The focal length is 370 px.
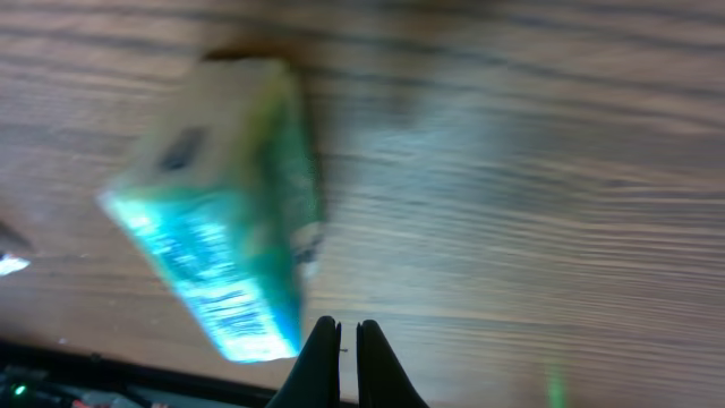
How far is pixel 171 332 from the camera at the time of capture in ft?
0.90

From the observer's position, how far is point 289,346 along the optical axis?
0.330ft

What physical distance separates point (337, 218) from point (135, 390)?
344 mm

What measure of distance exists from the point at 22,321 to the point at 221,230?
384 millimetres

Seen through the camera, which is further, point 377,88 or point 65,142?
point 65,142

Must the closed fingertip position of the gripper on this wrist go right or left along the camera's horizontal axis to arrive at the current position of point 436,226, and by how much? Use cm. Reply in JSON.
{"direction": "right", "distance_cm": 2.8}

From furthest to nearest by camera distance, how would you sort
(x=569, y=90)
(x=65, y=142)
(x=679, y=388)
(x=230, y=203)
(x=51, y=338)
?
(x=51, y=338), (x=679, y=388), (x=65, y=142), (x=569, y=90), (x=230, y=203)

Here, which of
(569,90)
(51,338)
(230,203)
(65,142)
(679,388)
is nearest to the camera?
(230,203)

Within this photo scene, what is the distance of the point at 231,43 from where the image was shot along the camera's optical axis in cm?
9.5

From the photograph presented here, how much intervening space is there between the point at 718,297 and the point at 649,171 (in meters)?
0.08

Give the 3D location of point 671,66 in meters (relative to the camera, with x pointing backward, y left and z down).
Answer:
(-0.081, -0.070, -0.030)

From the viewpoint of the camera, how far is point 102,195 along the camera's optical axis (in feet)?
0.51

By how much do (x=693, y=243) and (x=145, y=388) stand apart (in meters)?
0.42

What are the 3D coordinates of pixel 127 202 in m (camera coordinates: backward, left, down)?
(-0.064, 0.041, 0.000)

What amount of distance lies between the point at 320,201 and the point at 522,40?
0.268ft

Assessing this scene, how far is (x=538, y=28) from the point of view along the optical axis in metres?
0.08

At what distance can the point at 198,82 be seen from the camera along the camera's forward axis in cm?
9.2

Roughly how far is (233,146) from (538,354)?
198 mm

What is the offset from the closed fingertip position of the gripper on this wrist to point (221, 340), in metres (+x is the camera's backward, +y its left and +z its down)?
(-0.005, 0.037, 0.003)

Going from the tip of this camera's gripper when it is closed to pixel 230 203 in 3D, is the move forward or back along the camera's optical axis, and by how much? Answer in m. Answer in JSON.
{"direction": "back", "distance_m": 0.027}

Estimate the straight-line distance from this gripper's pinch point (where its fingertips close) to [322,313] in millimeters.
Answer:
116

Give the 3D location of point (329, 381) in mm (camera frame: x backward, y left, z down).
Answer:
(-63, 5, 31)

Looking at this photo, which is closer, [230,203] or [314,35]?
[230,203]

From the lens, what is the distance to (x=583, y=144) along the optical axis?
0.325ft

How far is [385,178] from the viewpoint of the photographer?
12.1cm

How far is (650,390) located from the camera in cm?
20.5
